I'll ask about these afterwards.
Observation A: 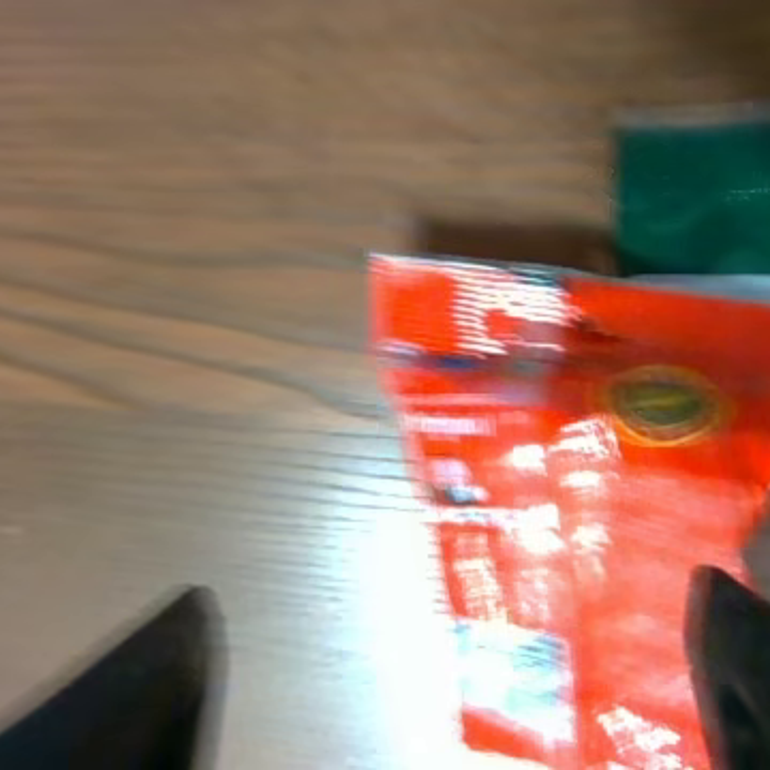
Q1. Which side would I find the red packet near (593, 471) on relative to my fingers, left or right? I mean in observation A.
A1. right

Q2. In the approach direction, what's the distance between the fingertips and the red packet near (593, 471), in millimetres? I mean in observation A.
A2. ~69 mm

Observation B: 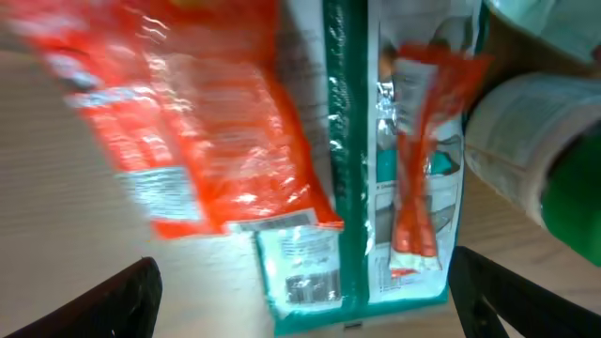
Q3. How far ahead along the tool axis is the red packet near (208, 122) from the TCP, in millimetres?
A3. ~45 mm

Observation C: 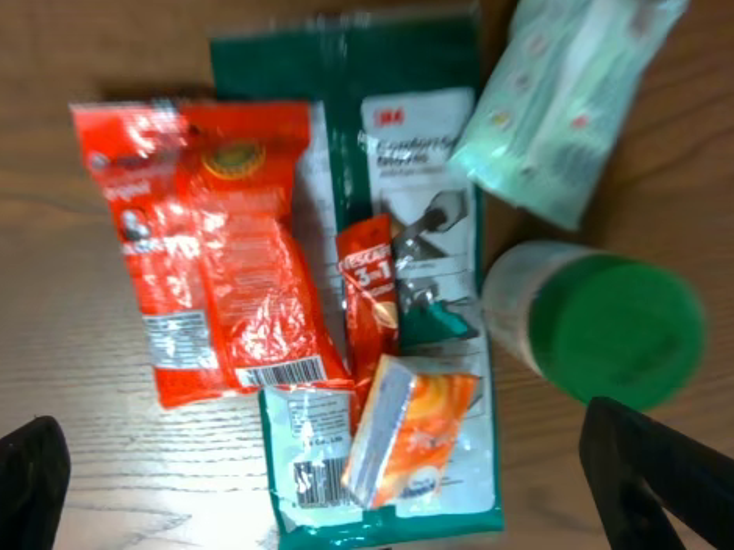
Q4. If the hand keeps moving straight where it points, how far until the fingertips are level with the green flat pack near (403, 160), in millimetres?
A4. ~192 mm

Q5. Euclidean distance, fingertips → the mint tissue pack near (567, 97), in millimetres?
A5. ~234 mm

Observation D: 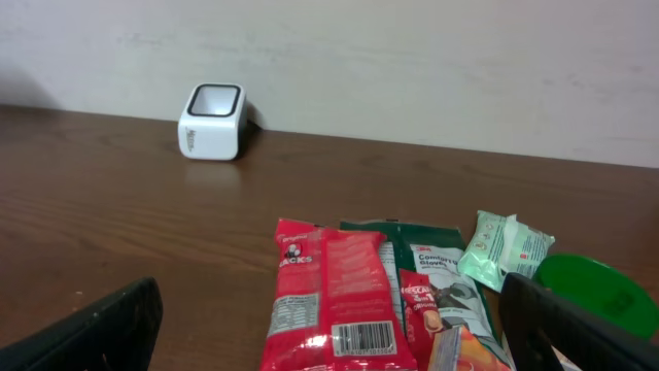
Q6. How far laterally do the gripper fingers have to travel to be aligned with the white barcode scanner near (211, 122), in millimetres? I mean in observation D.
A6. 170 mm left

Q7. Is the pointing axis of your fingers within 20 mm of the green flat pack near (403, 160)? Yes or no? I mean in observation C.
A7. no

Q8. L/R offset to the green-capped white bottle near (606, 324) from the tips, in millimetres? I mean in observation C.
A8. 123 mm right

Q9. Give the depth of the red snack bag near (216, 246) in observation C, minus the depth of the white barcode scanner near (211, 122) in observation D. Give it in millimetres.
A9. -247 mm

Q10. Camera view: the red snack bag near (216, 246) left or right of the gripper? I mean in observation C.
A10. left

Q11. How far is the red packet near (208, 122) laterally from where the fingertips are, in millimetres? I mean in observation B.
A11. 36 mm left

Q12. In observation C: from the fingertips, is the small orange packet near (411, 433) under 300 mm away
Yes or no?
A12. yes

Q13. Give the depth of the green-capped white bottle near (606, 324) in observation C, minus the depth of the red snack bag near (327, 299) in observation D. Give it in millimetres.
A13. -47 mm

